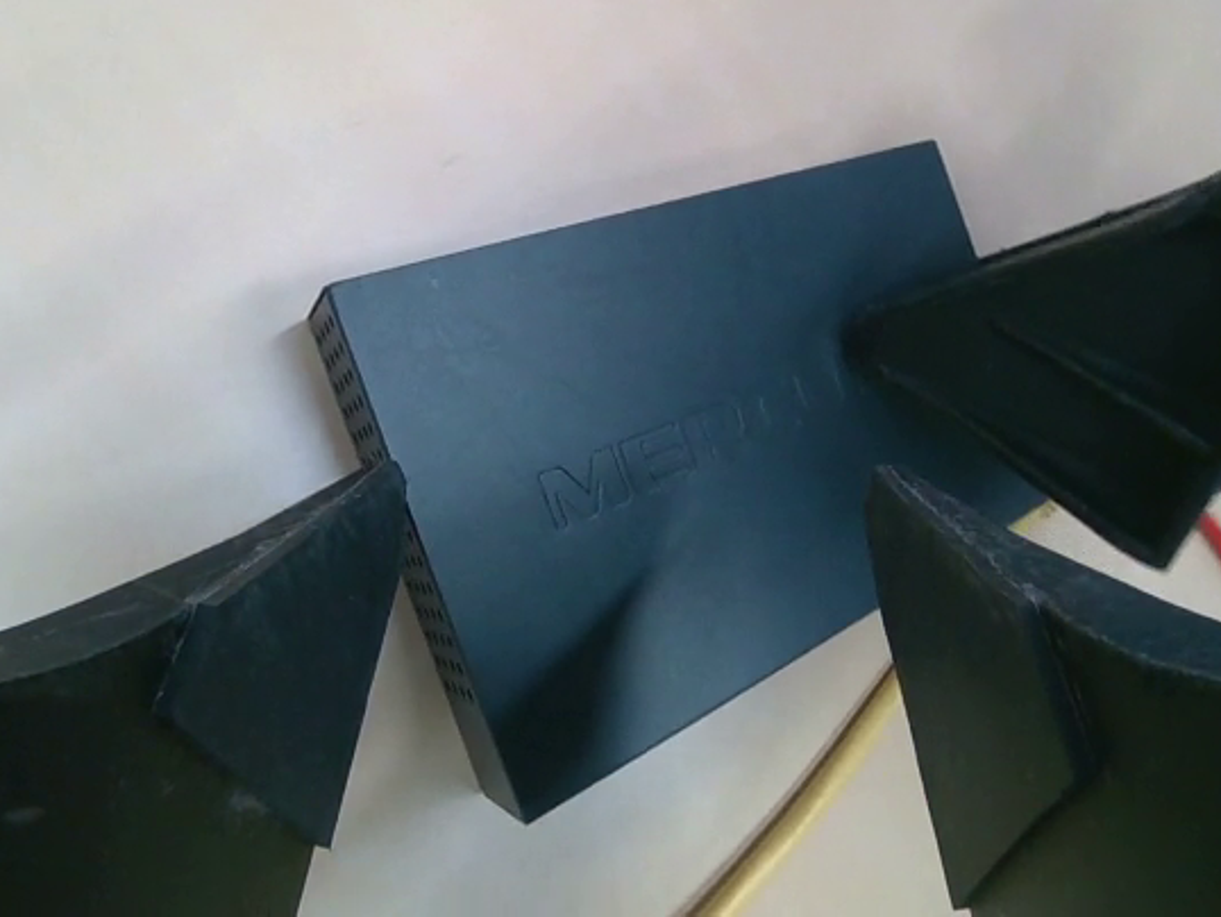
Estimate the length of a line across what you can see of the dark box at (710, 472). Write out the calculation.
Real size ≈ 9.3 cm
Endpoints: (616, 217), (782, 666)
Apparent size = √((782 - 616)² + (666 - 217)²) = 479 px
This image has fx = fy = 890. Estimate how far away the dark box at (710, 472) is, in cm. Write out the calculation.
Depth = focal length · real size / apparent size = 890 · 9.3 / 479 = 17.3 cm
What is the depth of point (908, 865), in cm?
21.3
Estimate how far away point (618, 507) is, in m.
0.16
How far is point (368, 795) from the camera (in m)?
0.16
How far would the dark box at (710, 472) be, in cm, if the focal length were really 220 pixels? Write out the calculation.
Depth = focal length · real size / apparent size = 220 · 9.3 / 479 = 4.3 cm
